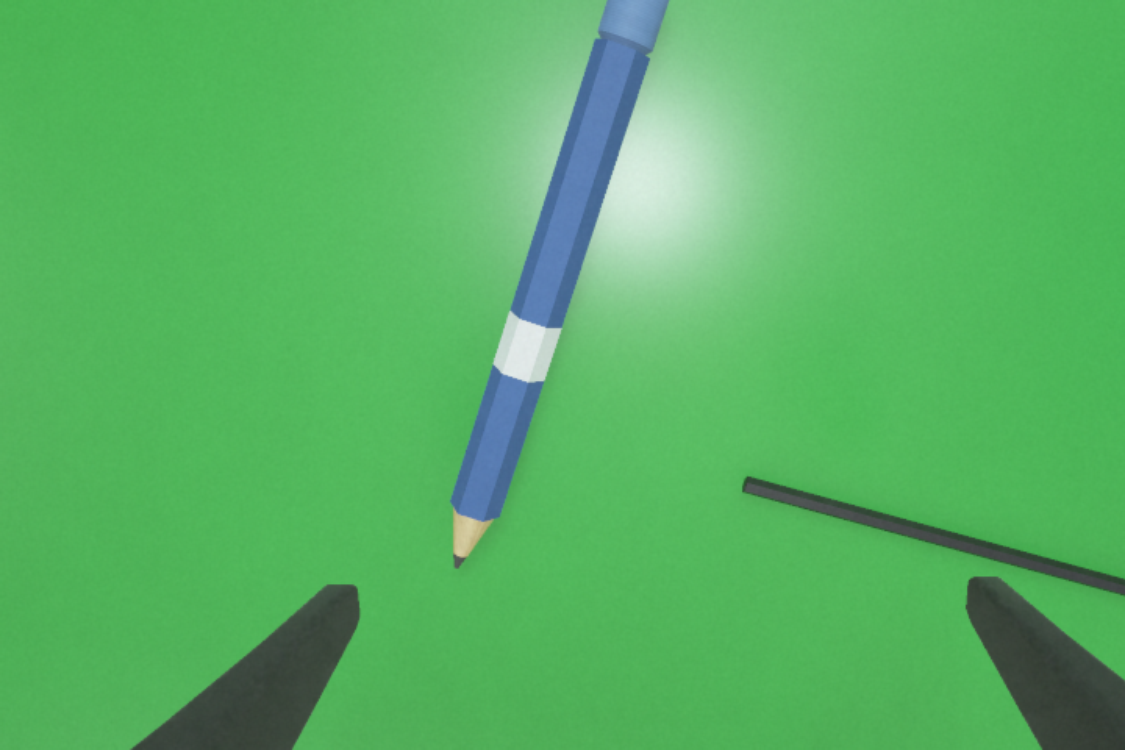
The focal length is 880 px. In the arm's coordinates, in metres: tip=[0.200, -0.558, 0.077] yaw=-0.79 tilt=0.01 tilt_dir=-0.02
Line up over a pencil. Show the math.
Pencil: at (553, 263)
Going straight down, the gripper lands at: (660, 501)
Error right in the image: about -0.016 m
Error up in the image: about 0.042 m
Image right, in the arm's axes = (cos(yaw), sin(yaw)) = (cos(-0.79), sin(-0.79)) = (0.704, -0.710)
Image up, in the arm's axes = (-sin(yaw), cos(yaw)) = (0.710, 0.704)
Move = error right * image right + error up * image up = -0.016 * (0.704, -0.710) + 0.042 * (0.710, 0.704) = (0.019, 0.041) m
Target = tip + move = (0.200, -0.558) + (0.019, 0.041) = (0.219, -0.517) m
Length of the move = sqrt(0.019^2 + 0.041^2) = 0.045 m
Already lined up (within 0.02 m)? 0.045 >= 0.02, so no
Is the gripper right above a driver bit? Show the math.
Driver bit: at (955, 541)
Going straight down, the gripper lands at: (660, 501)
Error right in the image: about 0.051 m
Error up in the image: about -0.007 m
Image right, in the arm's axes = (cos(yaw), sin(yaw)) = (cos(-0.79), sin(-0.79)) = (0.704, -0.710)
Image up, in the arm's axes = (-sin(yaw), cos(yaw)) = (0.710, 0.704)
Move = error right * image right + error up * image up = 0.051 * (0.704, -0.710) + (-0.007) * (0.710, 0.704) = (0.031, -0.041) m
Target = tip + move = (0.200, -0.558) + (0.031, -0.041) = (0.231, -0.599) m
Length of the move = sqrt(0.031^2 + (-0.041)^2) = 0.051 m
Lined up (within 0.02 m)? 0.051 >= 0.02, so no
